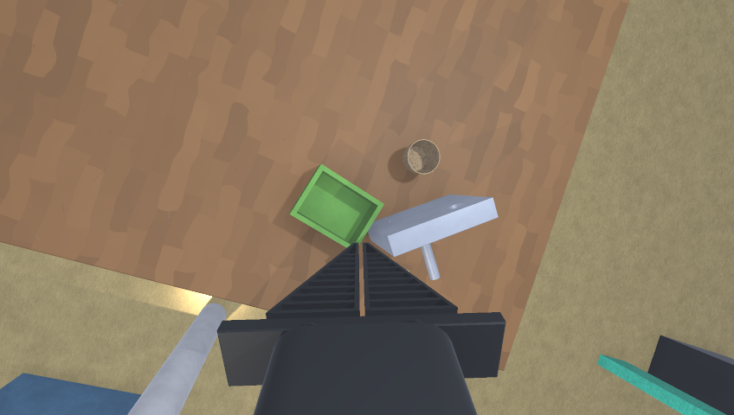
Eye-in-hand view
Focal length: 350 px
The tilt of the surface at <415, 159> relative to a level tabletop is 0°.
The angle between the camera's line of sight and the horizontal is 77°.
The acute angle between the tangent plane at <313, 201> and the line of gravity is 90°.
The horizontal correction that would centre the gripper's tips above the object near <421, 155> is 16.2 cm.
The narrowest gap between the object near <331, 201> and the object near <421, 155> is 6.3 cm.
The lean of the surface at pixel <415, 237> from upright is 90°.
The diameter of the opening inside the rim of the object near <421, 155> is 4.6 cm.
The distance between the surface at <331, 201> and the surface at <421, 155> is 15.1 cm.
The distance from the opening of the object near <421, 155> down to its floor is 3.6 cm.
